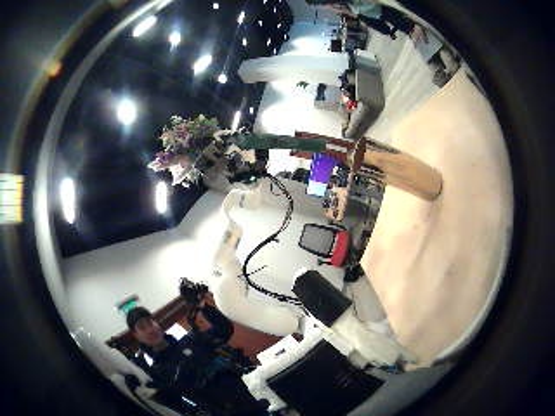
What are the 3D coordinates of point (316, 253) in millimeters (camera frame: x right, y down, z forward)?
(646, 746, 1872)

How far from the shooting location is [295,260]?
2.066m

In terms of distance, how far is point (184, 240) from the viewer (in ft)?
7.327

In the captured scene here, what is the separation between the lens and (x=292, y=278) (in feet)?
6.104

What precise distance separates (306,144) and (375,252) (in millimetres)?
578

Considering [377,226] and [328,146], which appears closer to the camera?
[377,226]

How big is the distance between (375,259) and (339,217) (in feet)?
2.714

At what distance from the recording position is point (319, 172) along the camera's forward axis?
6.123 feet

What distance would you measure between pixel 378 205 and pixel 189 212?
3766 millimetres

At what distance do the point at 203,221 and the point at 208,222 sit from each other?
0.489ft

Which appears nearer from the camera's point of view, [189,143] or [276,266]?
[189,143]

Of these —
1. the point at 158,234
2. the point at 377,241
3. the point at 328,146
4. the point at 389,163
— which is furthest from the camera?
the point at 328,146

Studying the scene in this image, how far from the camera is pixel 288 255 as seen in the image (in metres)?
2.132

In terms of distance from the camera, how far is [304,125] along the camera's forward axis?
144.43 inches

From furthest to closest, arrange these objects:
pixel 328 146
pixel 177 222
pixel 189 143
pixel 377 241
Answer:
pixel 328 146, pixel 177 222, pixel 377 241, pixel 189 143

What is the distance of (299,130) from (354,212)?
9.897ft

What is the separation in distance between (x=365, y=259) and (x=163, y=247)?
296.4 cm

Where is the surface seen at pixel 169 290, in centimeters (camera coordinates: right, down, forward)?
(-146.0, 119.3, 129.1)

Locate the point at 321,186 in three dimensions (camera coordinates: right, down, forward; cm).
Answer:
(77.8, -30.2, 205.7)

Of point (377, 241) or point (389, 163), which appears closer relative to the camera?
point (389, 163)

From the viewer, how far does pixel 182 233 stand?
7.756ft

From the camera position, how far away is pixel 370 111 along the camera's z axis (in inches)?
72.64

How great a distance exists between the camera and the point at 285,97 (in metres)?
3.637
